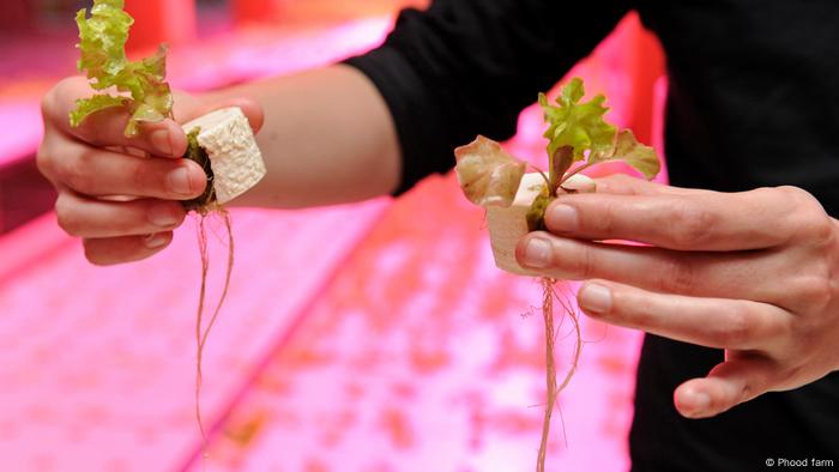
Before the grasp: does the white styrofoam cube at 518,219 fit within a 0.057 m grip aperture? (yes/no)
yes

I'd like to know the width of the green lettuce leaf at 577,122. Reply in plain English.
Edge to edge, the green lettuce leaf at 577,122 spans 0.023 m.

